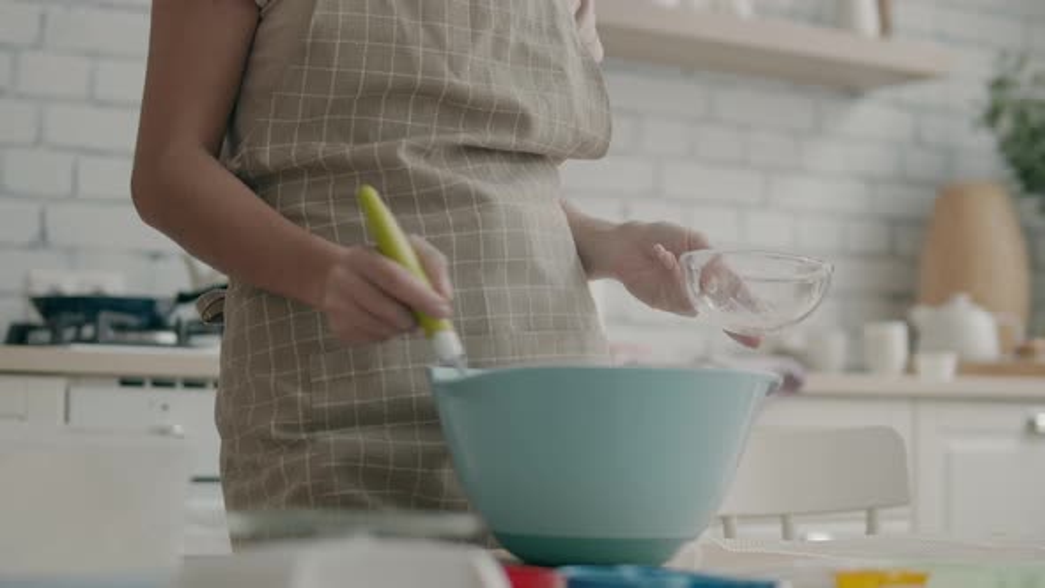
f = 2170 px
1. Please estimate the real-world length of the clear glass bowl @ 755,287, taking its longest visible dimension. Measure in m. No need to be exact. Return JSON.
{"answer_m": 0.1}
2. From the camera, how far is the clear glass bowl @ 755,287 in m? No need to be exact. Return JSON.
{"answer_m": 1.7}
